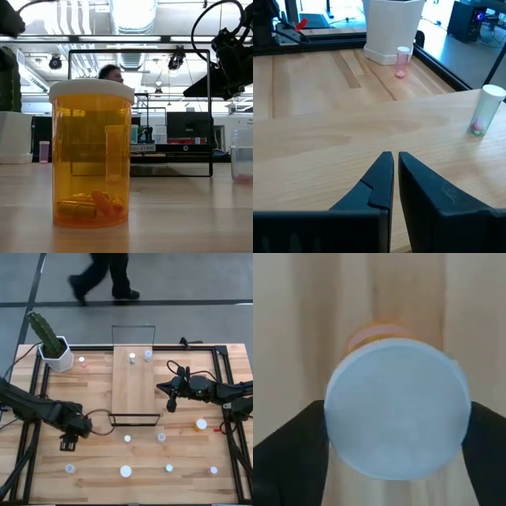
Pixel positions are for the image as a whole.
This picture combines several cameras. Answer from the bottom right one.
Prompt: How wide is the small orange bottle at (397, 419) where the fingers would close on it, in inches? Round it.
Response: The small orange bottle at (397, 419): about 2 inches.

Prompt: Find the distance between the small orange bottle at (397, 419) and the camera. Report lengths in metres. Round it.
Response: It's 0.10 metres away.

